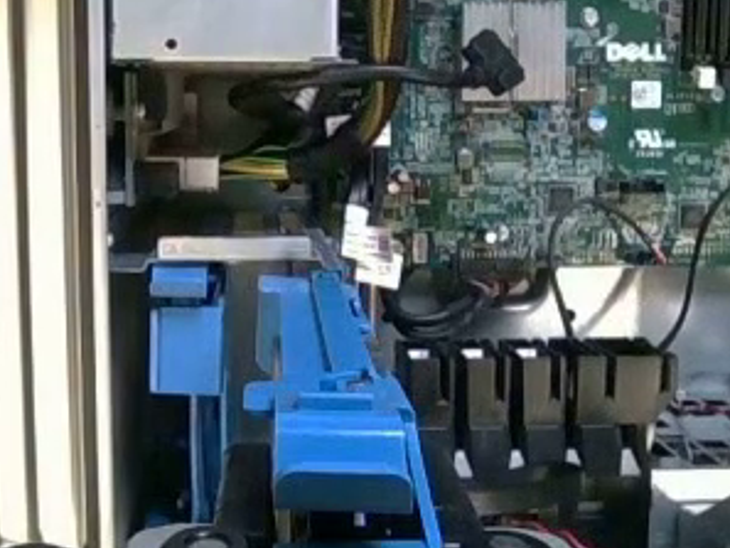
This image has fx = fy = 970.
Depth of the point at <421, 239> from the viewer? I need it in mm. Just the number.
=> 429
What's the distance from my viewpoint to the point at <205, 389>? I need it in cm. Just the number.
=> 28.7
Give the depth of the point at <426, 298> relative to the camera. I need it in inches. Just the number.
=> 17.2
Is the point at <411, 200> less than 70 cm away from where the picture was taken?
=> Yes
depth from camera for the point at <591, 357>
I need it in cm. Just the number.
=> 36.9
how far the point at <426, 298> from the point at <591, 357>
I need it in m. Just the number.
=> 0.091
